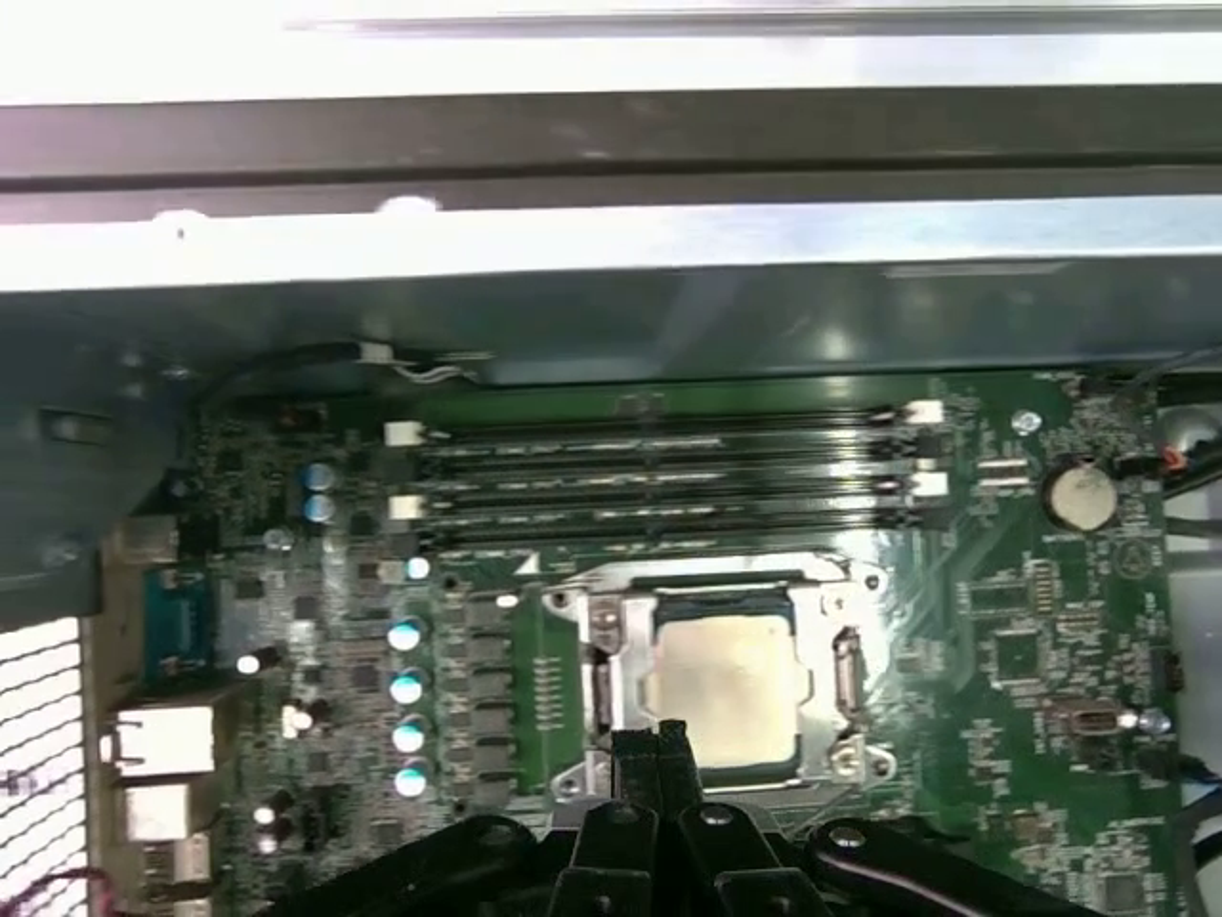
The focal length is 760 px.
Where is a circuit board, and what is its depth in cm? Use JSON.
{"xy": [478, 581], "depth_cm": 22.4}
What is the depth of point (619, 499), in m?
0.226
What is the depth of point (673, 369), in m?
0.208
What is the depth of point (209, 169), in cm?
7.6
